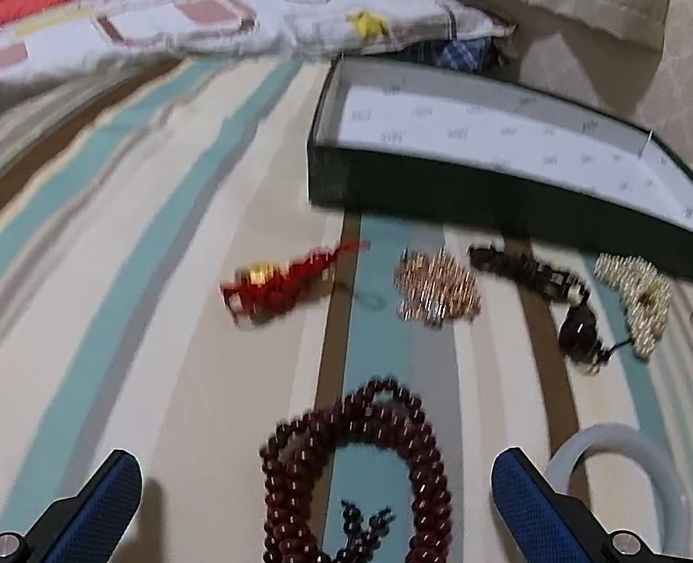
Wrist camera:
Find the shallow dark green tray and give the pixel. (517, 201)
At which pixel can you see the red tassel charm, and how far away, in centimeters? (284, 290), 15.7 centimeters
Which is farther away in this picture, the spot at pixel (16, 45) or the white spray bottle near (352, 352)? not found
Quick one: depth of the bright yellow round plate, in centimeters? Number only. bright yellow round plate not found
